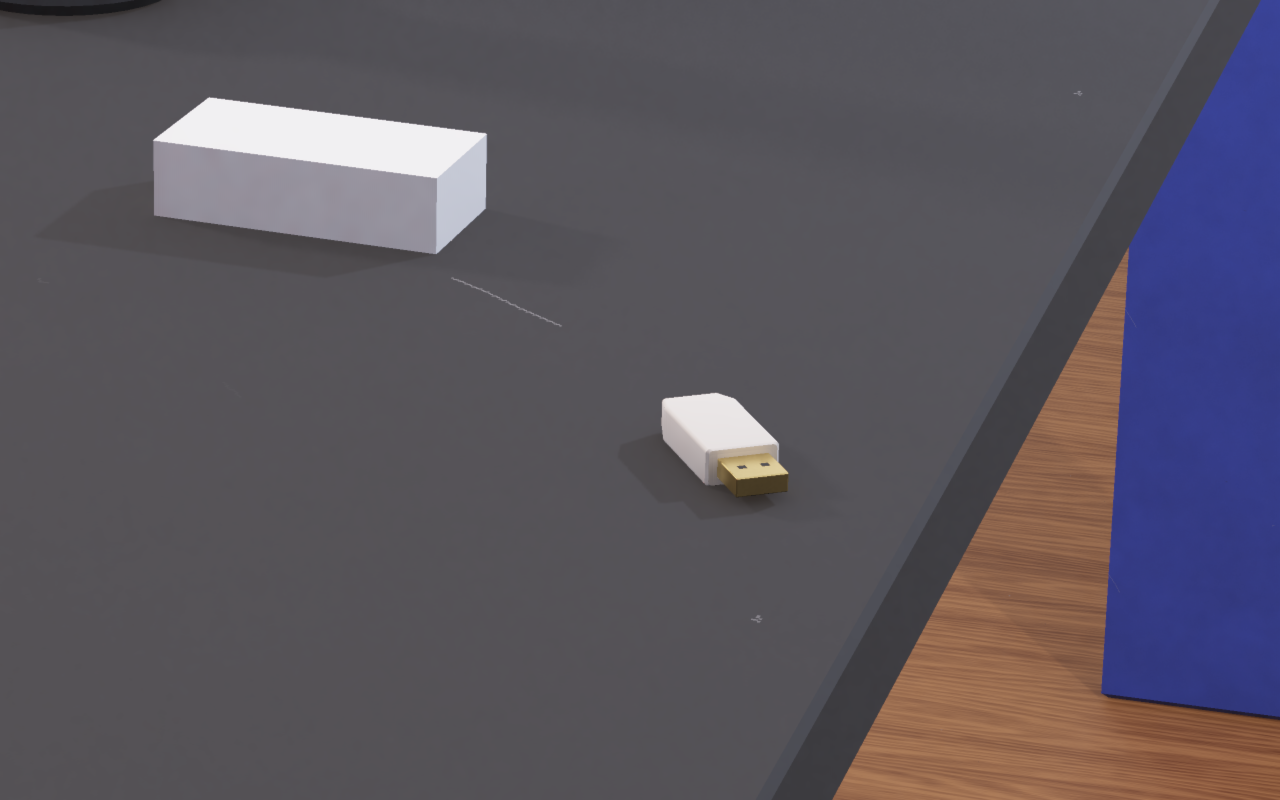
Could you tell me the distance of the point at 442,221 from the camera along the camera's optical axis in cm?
128.4

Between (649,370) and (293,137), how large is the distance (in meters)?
0.135

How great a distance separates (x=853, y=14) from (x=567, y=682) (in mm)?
450

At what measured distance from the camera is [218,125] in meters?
1.308

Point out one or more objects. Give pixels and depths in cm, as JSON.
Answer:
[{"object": "USB stick", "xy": [723, 444], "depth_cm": 115.1}]

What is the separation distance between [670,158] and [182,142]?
13.2 centimetres

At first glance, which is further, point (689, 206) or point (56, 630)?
point (689, 206)

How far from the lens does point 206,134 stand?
1301 mm

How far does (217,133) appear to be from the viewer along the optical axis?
1302 millimetres

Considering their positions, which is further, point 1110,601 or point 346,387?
point 1110,601

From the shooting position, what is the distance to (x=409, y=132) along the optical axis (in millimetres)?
1306

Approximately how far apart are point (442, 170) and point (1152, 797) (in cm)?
189.7

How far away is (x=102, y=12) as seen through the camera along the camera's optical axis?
145.2cm

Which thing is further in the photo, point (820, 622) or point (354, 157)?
point (354, 157)

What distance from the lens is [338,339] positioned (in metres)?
1.228

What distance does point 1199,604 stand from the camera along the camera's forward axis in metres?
3.210

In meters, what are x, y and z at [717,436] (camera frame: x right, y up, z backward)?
(0.017, -0.008, -1.155)

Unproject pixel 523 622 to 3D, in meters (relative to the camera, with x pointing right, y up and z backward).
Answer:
(-0.024, -0.045, -1.082)
